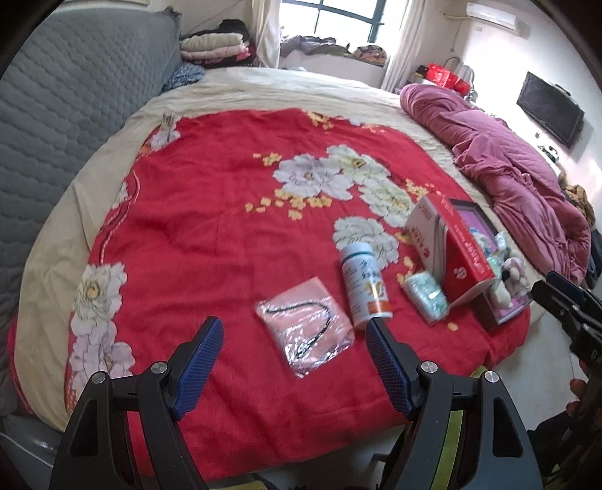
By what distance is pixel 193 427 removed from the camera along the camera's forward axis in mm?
166

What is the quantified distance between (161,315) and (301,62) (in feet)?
9.784

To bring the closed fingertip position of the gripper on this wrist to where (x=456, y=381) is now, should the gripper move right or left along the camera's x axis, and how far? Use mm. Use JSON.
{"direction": "right", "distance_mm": 62}

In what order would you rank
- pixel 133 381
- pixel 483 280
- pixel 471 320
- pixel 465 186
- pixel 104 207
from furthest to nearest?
pixel 465 186, pixel 104 207, pixel 471 320, pixel 483 280, pixel 133 381

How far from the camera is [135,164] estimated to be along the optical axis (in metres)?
0.398

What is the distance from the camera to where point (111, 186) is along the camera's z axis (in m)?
0.356

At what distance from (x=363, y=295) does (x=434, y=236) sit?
0.558 ft

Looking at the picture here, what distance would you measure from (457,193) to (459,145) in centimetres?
39.8

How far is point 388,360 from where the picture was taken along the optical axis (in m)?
0.084

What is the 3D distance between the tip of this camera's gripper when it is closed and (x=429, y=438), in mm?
97

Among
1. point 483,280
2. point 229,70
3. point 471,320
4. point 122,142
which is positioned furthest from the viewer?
point 229,70

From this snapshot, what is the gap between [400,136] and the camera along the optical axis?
69.2 cm

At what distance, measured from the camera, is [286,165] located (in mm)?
466

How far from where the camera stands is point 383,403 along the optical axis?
0.701 feet

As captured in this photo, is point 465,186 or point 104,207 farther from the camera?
point 465,186

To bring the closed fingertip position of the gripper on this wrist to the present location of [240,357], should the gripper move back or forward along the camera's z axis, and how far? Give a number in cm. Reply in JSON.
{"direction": "forward", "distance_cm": 9.1}

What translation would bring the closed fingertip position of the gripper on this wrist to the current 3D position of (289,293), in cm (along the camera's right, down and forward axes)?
(-0.9, 0.8, 14.5)

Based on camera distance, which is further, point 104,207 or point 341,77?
point 341,77

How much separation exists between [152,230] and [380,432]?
1.392 feet

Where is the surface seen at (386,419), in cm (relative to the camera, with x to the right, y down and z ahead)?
(10.4, 18.7, 20.8)

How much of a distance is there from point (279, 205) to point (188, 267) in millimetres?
181

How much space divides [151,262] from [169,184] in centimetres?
18.0

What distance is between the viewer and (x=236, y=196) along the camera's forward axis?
37.7 centimetres

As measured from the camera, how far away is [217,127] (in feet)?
1.702

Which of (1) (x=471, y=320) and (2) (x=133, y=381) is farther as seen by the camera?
(1) (x=471, y=320)

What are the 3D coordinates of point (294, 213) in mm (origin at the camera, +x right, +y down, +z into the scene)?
(-4, -73, 372)

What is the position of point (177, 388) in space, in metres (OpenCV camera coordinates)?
(-0.041, 0.045, 0.063)
